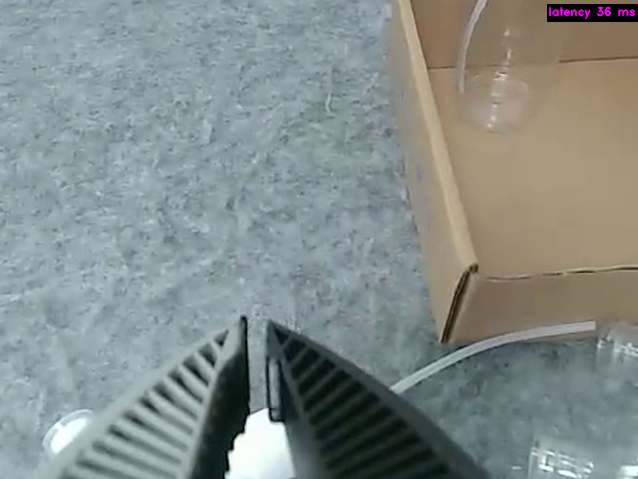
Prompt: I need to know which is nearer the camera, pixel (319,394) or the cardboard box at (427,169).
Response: pixel (319,394)

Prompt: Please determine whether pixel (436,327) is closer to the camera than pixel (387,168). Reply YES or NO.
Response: YES

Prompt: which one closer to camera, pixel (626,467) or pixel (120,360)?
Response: pixel (626,467)

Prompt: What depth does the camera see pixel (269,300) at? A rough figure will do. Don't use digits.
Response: twenty-five centimetres

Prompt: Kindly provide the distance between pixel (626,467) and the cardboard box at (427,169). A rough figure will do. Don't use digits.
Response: twelve centimetres

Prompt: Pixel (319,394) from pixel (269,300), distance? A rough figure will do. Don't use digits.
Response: fifteen centimetres

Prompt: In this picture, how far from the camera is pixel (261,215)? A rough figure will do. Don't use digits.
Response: twenty-eight centimetres

